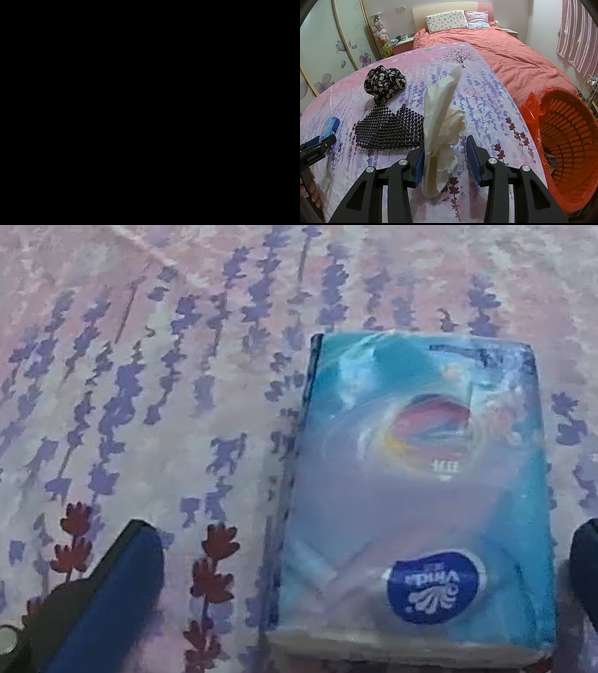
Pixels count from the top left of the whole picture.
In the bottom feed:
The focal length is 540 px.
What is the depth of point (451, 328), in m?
0.16
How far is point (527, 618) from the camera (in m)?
0.09
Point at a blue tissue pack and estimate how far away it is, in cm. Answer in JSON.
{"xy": [417, 477], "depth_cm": 10.5}
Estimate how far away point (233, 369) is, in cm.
14.8
